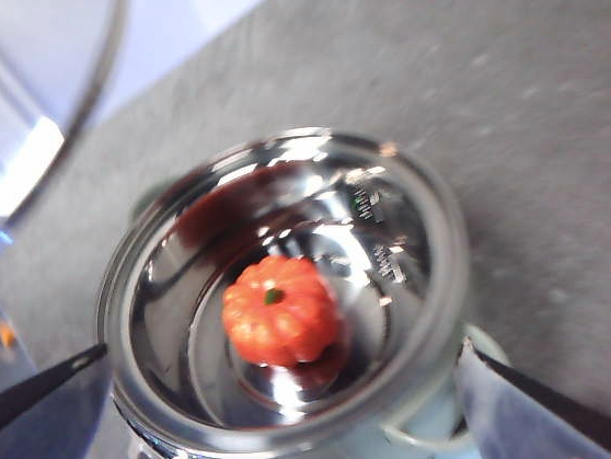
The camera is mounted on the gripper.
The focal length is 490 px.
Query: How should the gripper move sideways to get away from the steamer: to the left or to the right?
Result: left
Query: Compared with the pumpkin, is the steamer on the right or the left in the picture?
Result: right
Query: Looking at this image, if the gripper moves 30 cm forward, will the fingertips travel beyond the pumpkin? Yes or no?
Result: yes
